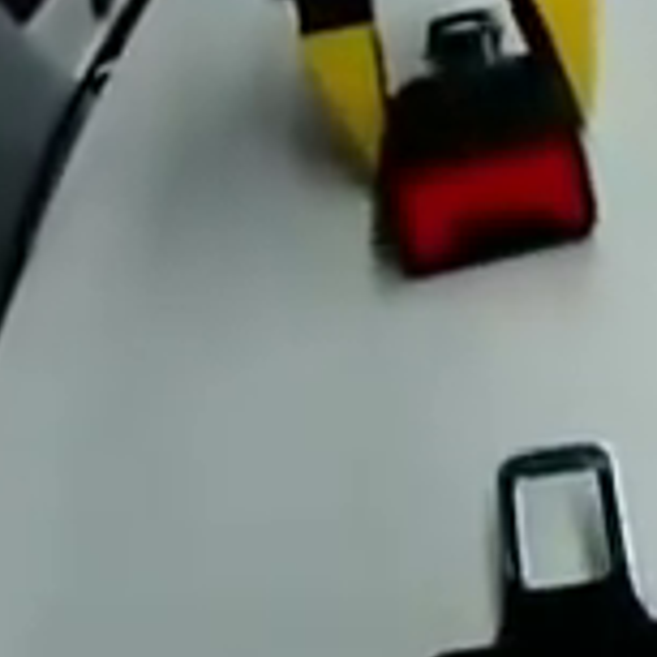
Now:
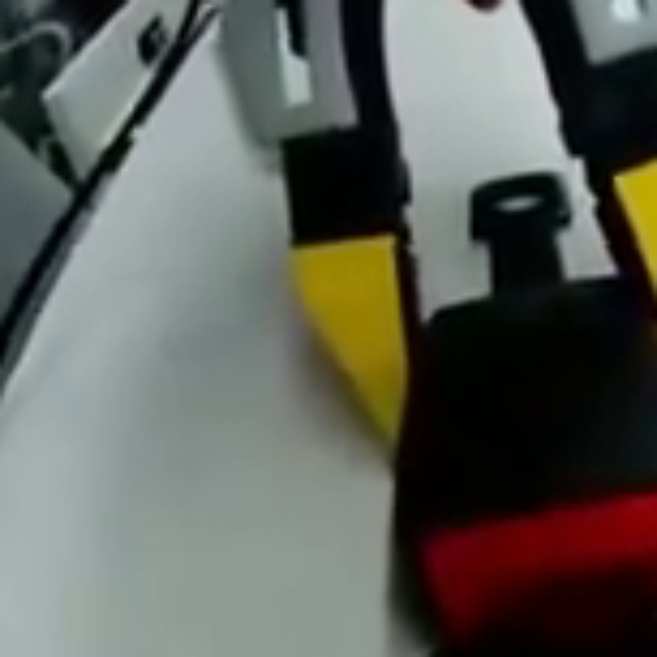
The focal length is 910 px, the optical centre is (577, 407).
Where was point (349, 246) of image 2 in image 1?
[342, 33]
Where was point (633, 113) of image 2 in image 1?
out of view
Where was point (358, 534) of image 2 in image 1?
[349, 246]
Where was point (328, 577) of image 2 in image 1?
[327, 260]
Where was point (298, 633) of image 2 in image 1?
[307, 293]
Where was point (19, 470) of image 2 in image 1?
[66, 252]
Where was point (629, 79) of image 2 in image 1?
out of view
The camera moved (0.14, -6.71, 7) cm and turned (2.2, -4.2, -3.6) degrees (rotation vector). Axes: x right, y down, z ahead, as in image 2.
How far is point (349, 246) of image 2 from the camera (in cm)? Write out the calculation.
Same point in image 1: (342, 33)
Lens distortion: too large to triangulate
Depth by eye: about 16.8 cm
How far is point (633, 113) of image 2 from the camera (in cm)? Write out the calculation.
Same point in image 1: out of view, so can't triangulate
Depth by eye: about 17.1 cm
